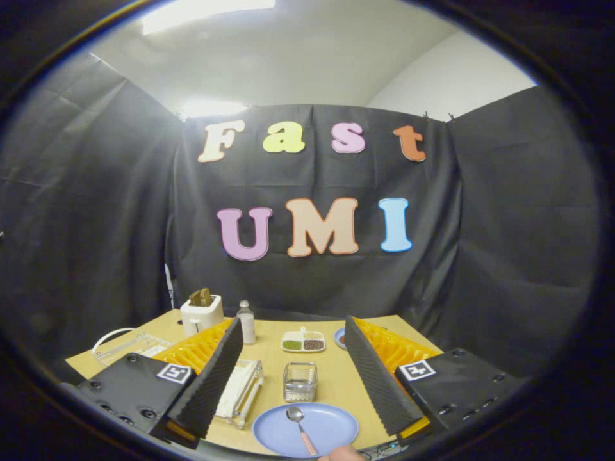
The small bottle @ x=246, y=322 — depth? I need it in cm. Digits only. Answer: 59.5
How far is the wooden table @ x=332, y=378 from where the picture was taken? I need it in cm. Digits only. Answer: 43.8
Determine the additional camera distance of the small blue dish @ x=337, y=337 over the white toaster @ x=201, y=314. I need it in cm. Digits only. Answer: 11.6
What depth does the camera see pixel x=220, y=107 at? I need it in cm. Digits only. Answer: 118.4
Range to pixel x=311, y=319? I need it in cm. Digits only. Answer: 95.6
